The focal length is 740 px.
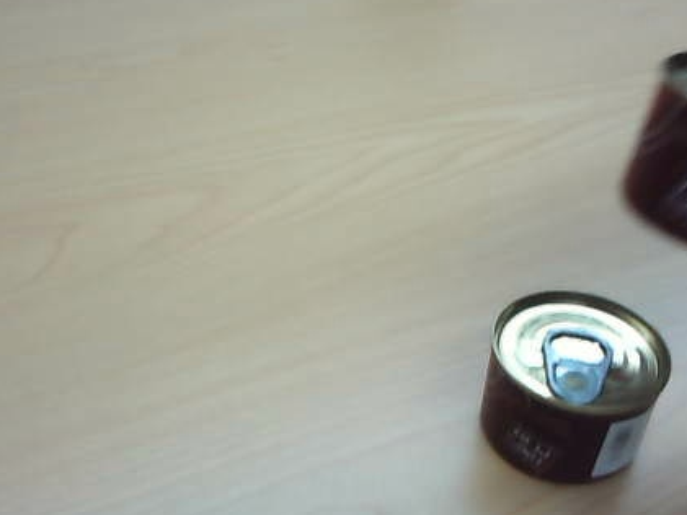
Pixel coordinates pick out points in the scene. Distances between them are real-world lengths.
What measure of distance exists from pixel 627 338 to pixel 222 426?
0.139 metres

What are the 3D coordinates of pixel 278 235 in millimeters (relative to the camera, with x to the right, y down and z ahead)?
(-31, -10, 351)

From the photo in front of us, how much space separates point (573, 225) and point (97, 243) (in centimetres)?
22.5

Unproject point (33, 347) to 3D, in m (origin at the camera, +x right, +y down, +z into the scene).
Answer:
(-0.121, 0.036, 0.289)

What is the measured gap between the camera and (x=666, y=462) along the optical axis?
24.3 centimetres

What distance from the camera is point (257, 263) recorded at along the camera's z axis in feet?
1.095

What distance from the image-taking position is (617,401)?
0.216 metres

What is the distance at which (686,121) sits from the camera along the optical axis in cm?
20.1

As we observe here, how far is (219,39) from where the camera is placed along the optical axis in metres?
0.553

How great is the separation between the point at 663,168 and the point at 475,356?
104 mm

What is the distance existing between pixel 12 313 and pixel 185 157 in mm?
140

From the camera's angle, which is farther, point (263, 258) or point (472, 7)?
point (472, 7)

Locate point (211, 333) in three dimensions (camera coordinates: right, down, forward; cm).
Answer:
(-5.3, 3.0, 29.6)

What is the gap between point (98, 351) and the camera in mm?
287

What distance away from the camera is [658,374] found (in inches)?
8.81

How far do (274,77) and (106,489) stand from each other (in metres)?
0.328

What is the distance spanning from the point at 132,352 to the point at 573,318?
0.539 ft

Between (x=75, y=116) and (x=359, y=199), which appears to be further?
(x=75, y=116)

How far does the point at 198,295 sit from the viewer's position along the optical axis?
314mm

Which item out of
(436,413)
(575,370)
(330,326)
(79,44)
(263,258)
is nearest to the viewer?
(575,370)

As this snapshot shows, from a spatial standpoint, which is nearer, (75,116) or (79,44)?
(75,116)

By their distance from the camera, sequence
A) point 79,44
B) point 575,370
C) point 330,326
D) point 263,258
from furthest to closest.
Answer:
1. point 79,44
2. point 263,258
3. point 330,326
4. point 575,370

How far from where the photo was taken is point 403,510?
0.748 ft
